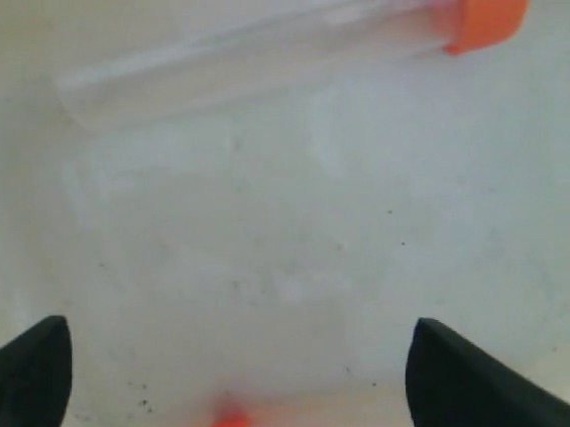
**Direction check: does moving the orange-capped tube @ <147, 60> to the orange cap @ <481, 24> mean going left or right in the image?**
Right

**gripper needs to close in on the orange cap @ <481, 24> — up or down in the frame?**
Up

